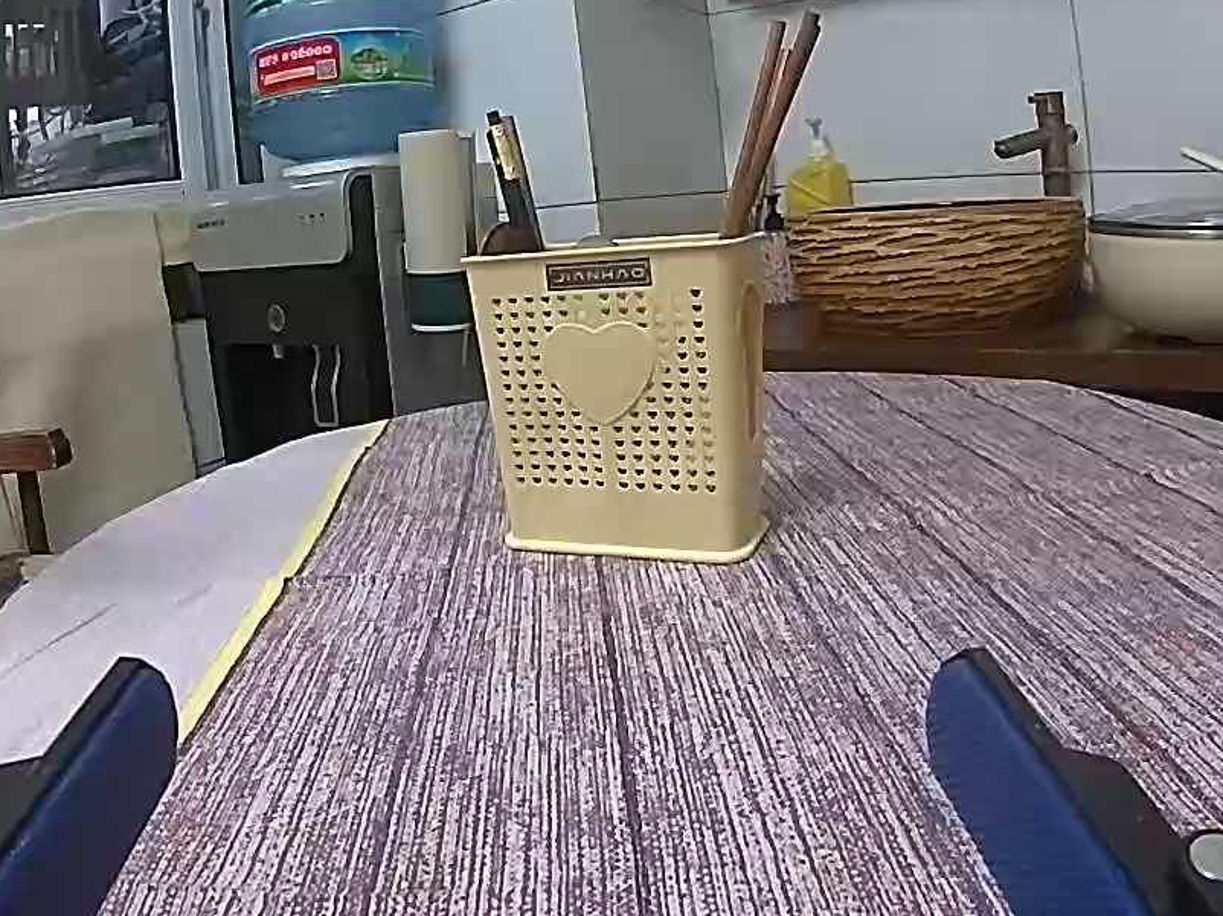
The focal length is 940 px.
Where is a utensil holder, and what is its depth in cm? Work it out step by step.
Location: (625, 354)
Edge pixels: (488, 400), (762, 398)
Apparent size = √((762 - 488)² + (400 - 398)²) = 274 px
Real size ≈ 13.7 cm
Distance = focal length · real size / apparent size = 940 · 13.7 / 274 = 47.0 cm
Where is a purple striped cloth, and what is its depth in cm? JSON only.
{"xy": [542, 898], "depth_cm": 22.3}
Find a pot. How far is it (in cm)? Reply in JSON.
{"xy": [1202, 272], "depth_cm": 73.1}
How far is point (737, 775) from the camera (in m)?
0.270
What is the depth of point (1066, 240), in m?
0.927
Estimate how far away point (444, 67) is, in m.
1.260
